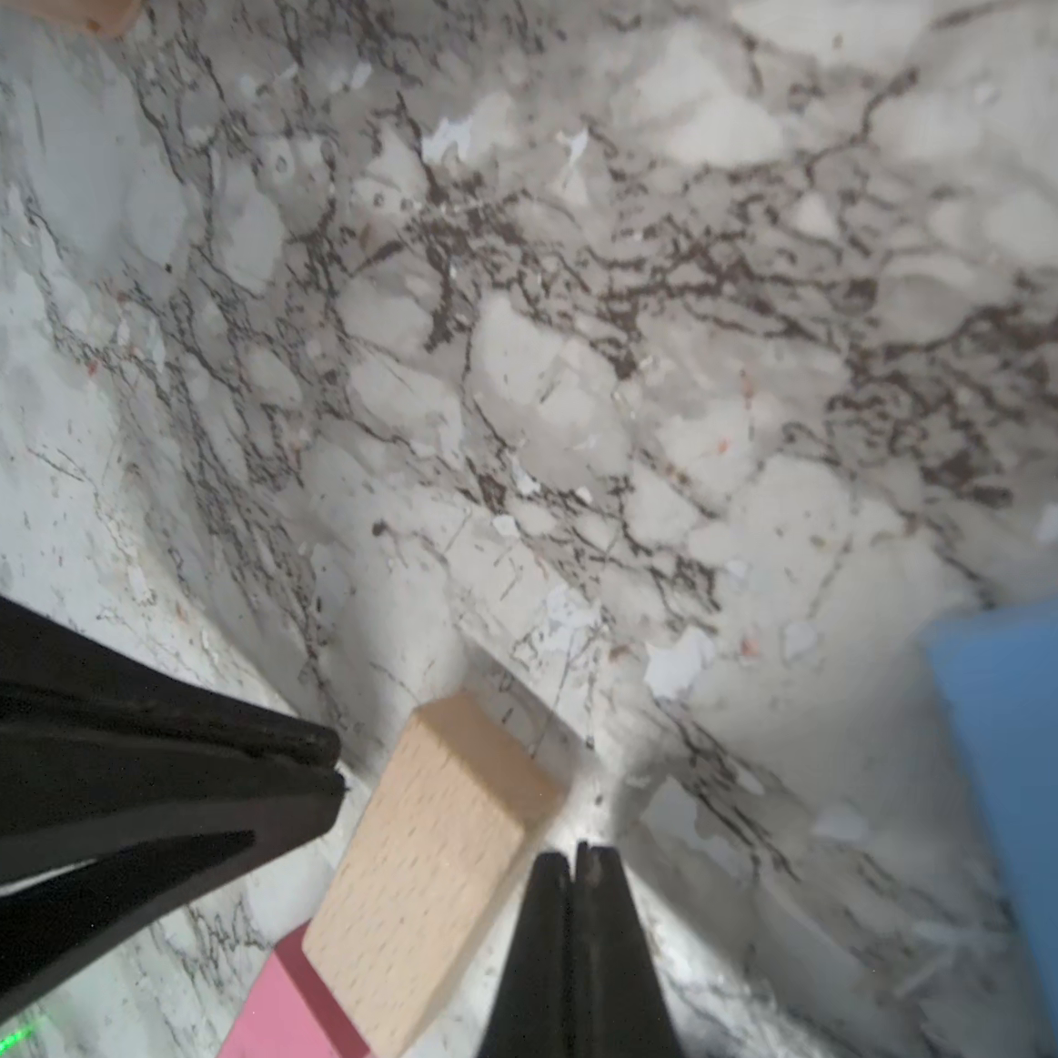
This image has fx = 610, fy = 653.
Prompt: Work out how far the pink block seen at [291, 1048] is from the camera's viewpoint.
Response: 12.8cm

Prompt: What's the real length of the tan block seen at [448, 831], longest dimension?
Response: 5.9cm

